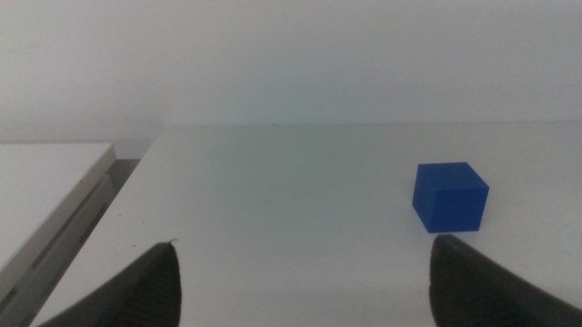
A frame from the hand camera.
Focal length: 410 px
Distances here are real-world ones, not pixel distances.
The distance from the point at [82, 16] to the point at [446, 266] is 23 inches.
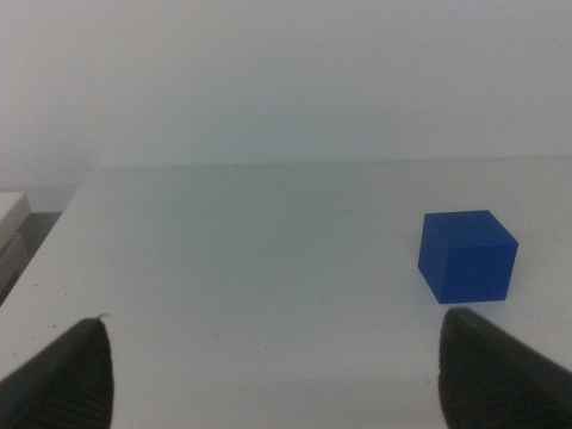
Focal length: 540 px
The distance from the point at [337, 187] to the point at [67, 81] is 12 inches.
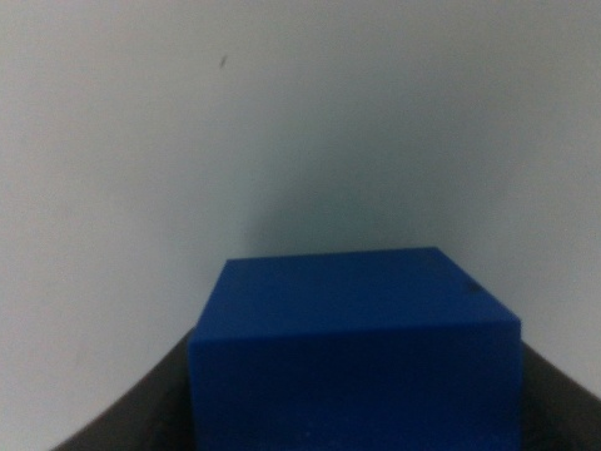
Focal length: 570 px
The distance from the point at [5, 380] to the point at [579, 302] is 6 inches.
